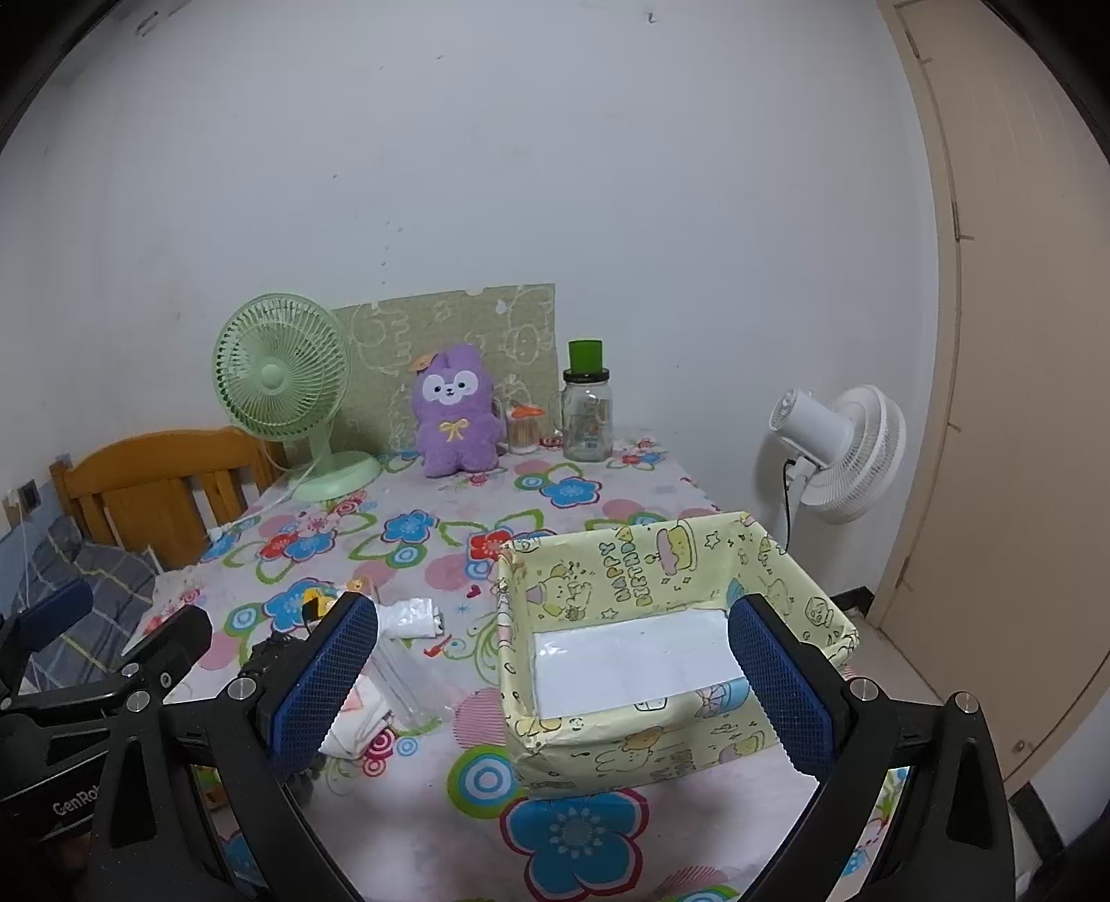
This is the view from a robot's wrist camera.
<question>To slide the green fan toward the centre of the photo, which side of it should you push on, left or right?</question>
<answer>Left.</answer>
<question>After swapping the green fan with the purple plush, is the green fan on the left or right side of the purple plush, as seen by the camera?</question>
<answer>Right.</answer>
